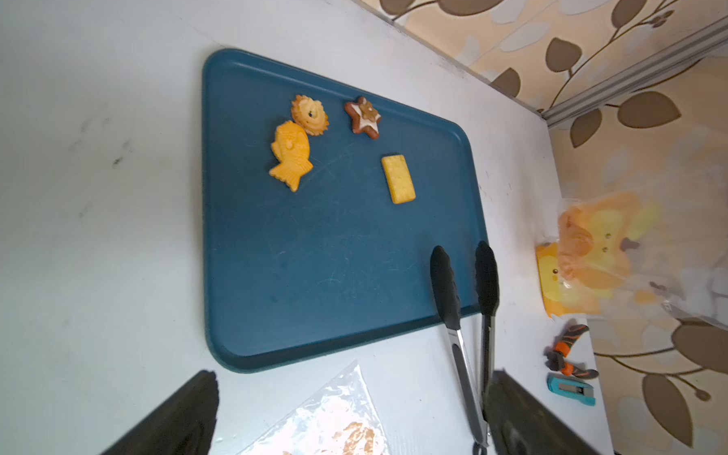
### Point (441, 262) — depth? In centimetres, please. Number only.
32

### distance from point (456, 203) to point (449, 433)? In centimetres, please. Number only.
27

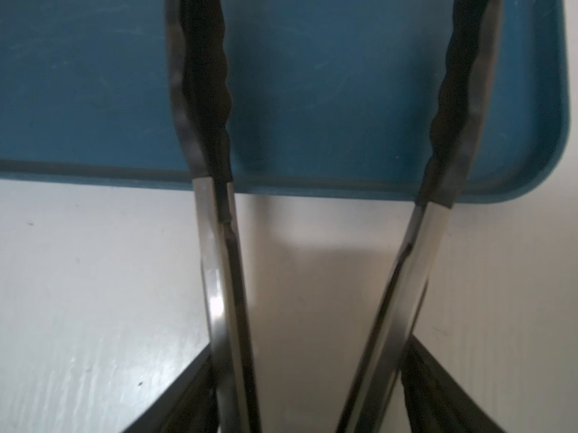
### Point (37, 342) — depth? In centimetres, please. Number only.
11

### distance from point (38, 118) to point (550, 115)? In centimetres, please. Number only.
22

